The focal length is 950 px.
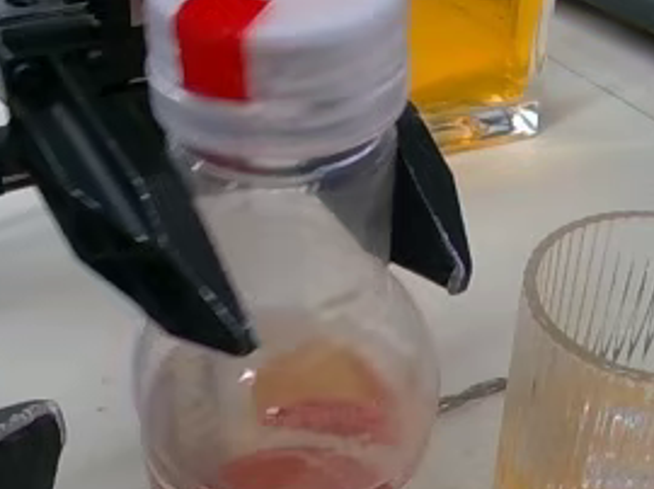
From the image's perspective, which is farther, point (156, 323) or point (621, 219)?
point (621, 219)

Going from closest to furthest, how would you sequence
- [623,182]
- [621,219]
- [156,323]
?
[156,323] < [621,219] < [623,182]

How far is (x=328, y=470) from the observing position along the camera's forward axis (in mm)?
171

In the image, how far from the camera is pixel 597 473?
0.794 feet

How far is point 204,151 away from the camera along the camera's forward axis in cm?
14.2

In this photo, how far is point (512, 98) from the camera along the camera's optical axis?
1.511 ft

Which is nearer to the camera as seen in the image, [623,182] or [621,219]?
[621,219]

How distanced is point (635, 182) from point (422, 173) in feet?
0.907

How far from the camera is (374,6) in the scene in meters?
0.137

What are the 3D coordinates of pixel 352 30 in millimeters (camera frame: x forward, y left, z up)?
(134, -3, 29)

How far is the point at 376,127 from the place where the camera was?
144mm

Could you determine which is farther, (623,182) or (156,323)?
(623,182)

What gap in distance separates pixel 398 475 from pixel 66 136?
0.088 m

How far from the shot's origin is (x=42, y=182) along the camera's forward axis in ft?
0.587

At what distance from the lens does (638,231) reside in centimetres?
26.8

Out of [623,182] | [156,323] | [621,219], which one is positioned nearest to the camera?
[156,323]

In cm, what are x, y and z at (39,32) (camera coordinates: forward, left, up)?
(18.4, 5.5, 4.0)

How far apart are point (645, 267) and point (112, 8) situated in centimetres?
16.3

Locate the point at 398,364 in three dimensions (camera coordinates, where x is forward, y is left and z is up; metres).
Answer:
(0.172, -0.013, -0.022)

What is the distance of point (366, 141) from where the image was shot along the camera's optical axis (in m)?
0.145

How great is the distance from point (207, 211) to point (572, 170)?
33.2cm

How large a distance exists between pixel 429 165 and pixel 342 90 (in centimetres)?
7.1

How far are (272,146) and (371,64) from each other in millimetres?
18
